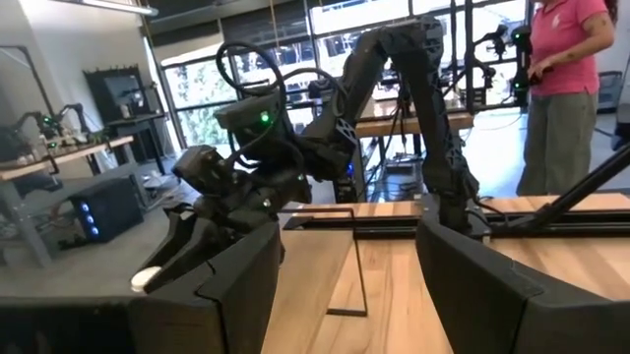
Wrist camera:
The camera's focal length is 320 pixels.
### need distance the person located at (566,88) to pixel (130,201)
355 cm

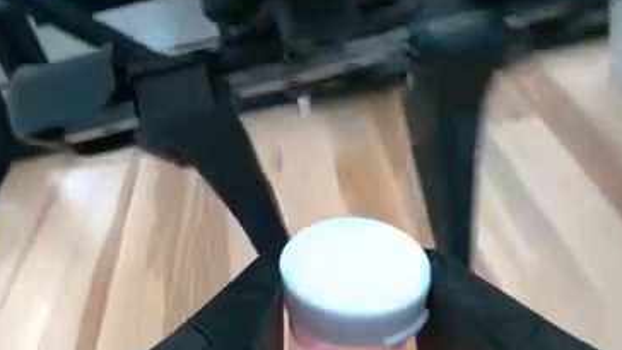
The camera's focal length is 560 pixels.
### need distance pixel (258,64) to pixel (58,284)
31 cm

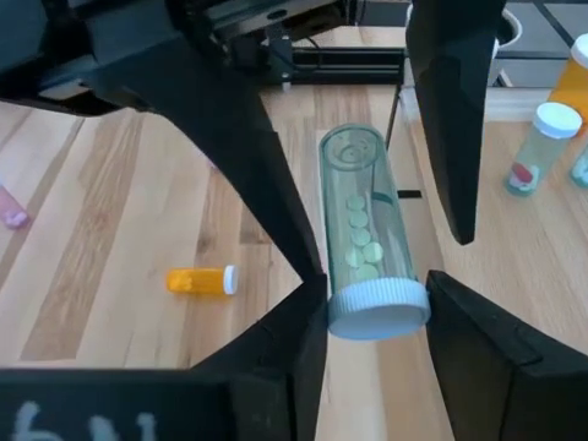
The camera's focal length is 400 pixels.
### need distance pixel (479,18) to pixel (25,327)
43 cm

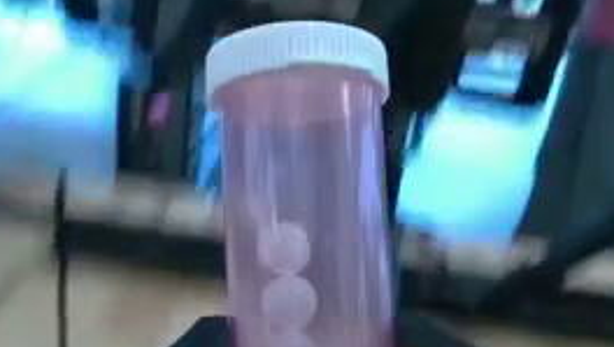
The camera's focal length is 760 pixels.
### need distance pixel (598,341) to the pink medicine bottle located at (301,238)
63 cm

